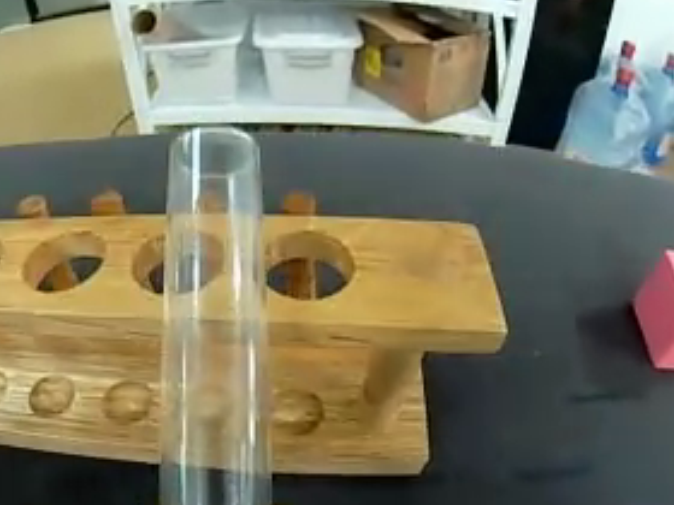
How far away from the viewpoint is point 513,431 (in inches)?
7.14

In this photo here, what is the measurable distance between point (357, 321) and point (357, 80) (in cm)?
161.6

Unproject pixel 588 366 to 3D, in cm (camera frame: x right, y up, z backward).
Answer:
(11.6, -4.6, -20.7)

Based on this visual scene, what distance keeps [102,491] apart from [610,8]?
1835 mm

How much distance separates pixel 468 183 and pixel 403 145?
0.049 metres

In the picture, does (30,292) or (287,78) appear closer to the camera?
(30,292)

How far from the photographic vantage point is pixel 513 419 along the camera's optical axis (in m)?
0.185

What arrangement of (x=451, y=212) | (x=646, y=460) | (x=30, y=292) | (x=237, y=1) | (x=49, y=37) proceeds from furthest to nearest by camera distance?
(x=49, y=37) > (x=237, y=1) > (x=451, y=212) > (x=646, y=460) > (x=30, y=292)

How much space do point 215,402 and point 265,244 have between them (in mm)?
41

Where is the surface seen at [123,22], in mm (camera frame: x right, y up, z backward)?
(-556, 673, -1245)

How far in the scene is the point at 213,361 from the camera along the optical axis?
3.71 inches

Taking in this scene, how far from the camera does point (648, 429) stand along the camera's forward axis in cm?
18.6

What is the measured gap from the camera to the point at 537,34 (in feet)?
4.844

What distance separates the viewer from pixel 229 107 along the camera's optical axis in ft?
4.853

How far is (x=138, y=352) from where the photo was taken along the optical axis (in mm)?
174

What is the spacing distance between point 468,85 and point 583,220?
1.373 meters

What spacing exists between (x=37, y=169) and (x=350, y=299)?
0.863 feet

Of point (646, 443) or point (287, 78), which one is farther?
point (287, 78)

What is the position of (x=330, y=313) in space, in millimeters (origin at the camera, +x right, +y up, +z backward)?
(-1, -13, -105)

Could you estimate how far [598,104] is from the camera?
4.493ft

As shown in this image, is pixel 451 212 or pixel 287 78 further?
pixel 287 78

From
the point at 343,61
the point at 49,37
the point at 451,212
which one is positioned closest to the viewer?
the point at 451,212

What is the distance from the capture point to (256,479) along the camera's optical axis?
9.0cm
